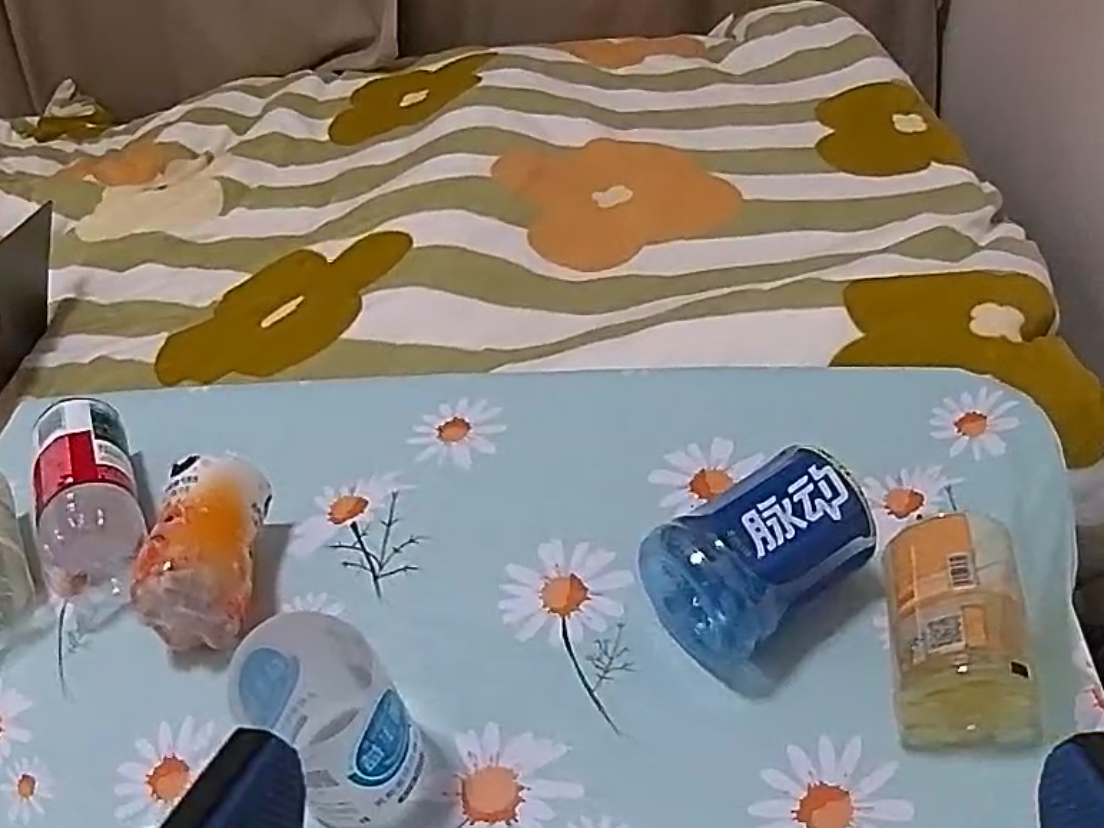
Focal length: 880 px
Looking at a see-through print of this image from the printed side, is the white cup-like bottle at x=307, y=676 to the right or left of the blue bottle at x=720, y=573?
left

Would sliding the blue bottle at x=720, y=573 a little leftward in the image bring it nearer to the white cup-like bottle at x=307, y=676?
yes

